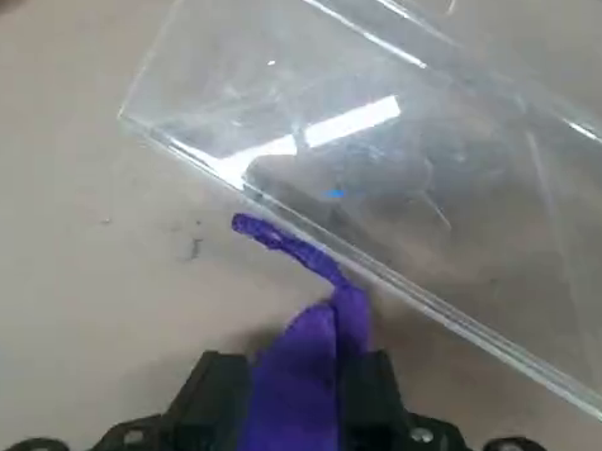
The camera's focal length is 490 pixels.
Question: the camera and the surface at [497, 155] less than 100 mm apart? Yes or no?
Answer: no

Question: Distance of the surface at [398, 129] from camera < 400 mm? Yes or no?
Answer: yes

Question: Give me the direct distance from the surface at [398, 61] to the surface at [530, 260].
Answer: 91 mm

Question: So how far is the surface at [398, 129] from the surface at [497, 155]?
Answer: 38 mm

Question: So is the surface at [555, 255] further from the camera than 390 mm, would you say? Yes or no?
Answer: no

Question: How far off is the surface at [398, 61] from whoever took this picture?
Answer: 181 mm

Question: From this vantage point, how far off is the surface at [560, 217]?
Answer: 180 mm

